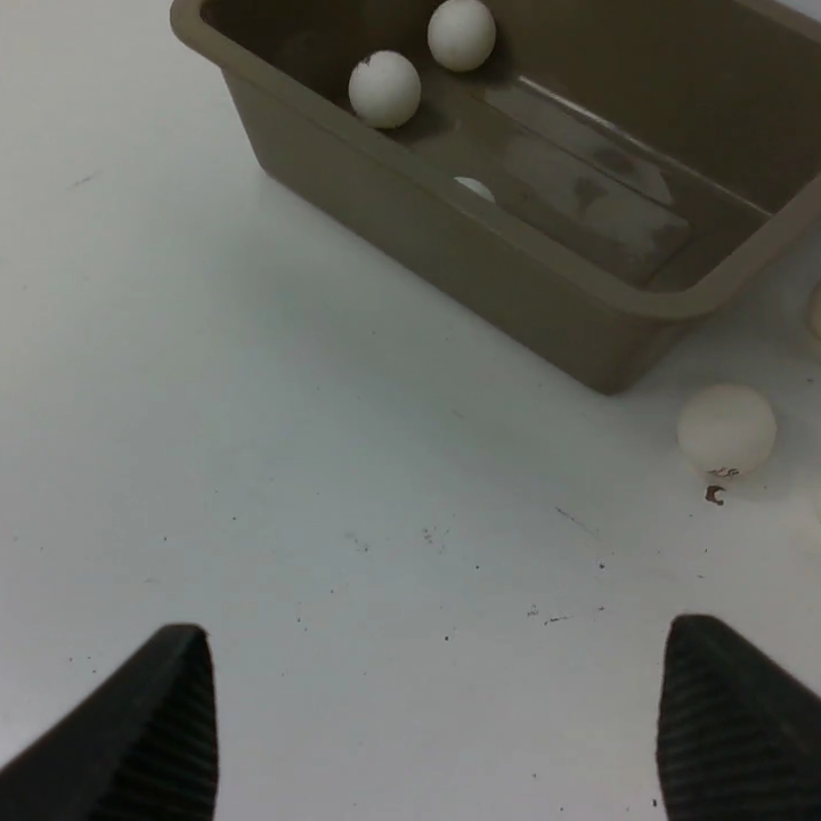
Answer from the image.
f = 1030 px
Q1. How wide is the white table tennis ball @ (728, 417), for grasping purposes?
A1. Close to 3.9cm.

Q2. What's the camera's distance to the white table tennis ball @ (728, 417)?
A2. It's about 43.1cm away.

